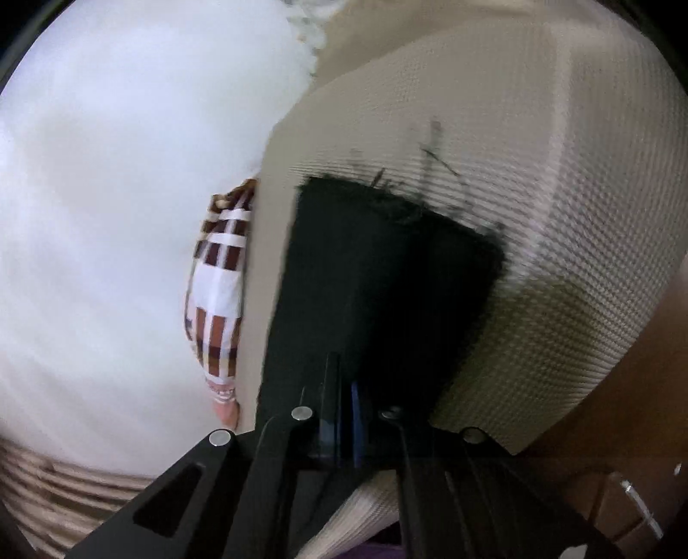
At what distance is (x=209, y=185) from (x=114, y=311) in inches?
19.51

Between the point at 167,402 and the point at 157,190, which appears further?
the point at 167,402

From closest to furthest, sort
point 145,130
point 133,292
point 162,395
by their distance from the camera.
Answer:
point 145,130 → point 133,292 → point 162,395

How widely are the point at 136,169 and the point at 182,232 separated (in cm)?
22.8

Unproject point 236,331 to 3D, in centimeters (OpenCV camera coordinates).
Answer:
(-23.6, 8.6, 56.2)

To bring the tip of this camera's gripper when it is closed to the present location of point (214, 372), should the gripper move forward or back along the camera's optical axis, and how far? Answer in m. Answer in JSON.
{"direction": "forward", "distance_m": 0.450}

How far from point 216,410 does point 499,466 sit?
2.519ft

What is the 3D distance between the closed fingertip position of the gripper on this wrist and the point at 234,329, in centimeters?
49.4

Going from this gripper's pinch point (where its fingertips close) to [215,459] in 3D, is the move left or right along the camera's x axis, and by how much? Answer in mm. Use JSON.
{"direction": "left", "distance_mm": 34}

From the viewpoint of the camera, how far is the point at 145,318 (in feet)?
2.152

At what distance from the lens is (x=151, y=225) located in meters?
0.555

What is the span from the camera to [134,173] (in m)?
0.474

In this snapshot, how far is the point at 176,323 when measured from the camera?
0.705 m

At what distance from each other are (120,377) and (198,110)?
36.40 inches

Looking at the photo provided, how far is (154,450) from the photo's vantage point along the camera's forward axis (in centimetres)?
91.6

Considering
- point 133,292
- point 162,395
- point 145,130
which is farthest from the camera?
point 162,395

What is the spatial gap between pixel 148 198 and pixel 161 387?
2.220 ft

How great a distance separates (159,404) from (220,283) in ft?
2.369

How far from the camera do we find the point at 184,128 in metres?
0.478

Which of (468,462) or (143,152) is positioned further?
(143,152)

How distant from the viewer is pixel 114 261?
543 mm

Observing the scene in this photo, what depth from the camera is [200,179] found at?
560mm

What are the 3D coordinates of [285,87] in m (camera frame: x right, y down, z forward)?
(-0.140, -0.525, 0.513)

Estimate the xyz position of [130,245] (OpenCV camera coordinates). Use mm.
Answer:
(-576, -130, 550)

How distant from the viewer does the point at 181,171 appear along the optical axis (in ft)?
1.739

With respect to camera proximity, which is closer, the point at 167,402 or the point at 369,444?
the point at 369,444

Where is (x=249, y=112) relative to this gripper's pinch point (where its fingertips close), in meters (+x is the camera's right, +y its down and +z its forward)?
(-0.230, -0.487, 0.391)
